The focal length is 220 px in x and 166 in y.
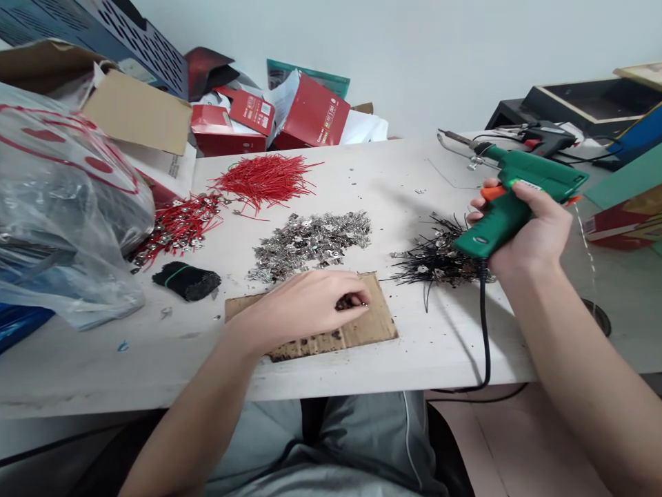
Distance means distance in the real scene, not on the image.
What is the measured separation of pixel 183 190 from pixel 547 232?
1.819 feet

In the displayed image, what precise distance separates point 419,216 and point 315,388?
13.34 inches

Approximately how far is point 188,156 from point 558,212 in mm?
646

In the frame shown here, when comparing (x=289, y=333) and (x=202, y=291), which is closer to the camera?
(x=289, y=333)

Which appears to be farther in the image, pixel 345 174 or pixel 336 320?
pixel 345 174

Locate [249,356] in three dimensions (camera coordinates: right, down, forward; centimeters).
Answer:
(-6.6, 11.9, 19.0)

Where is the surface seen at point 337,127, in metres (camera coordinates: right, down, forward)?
(0.032, -0.645, 0.894)

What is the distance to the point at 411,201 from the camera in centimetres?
37.5

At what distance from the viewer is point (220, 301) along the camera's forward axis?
32.3 centimetres

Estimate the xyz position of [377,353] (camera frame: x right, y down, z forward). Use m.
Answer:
(0.056, 0.162, 0.250)

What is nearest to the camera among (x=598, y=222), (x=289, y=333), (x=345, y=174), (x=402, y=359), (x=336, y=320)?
(x=289, y=333)

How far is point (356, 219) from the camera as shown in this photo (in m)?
0.364

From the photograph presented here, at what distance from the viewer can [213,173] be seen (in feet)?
1.628

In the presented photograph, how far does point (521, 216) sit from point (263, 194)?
0.403m

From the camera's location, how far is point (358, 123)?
3.055ft

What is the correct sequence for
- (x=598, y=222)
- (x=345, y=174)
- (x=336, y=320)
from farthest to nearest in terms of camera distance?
(x=345, y=174)
(x=598, y=222)
(x=336, y=320)

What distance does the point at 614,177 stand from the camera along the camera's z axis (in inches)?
11.68

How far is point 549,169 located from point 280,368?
0.411 metres

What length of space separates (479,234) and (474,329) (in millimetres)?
150

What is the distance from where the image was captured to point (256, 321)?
0.191m

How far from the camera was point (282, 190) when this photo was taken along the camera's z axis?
17.02 inches

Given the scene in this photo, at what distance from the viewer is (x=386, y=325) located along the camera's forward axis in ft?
0.852
